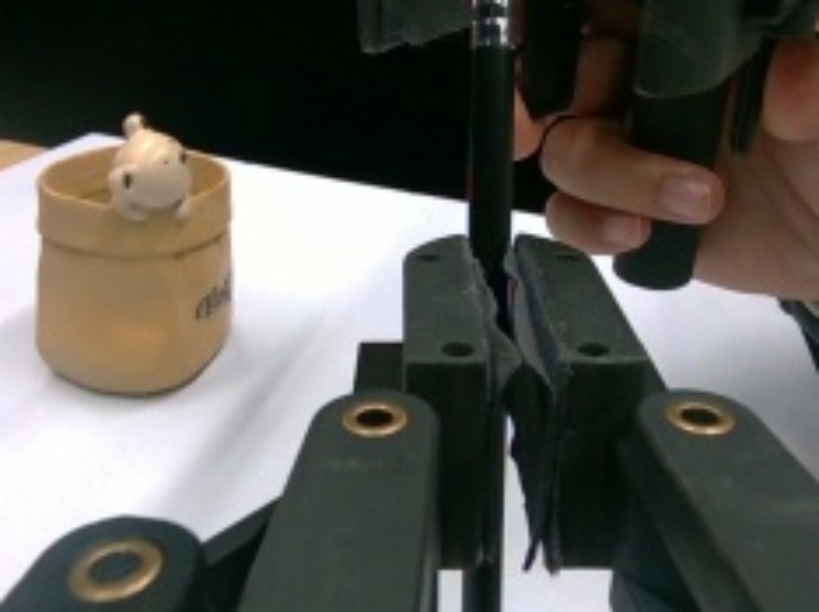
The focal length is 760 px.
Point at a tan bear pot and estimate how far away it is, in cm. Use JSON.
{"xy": [131, 274], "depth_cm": 28.1}
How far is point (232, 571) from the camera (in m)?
0.07
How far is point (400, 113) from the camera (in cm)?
89.1
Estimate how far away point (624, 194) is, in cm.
20.0
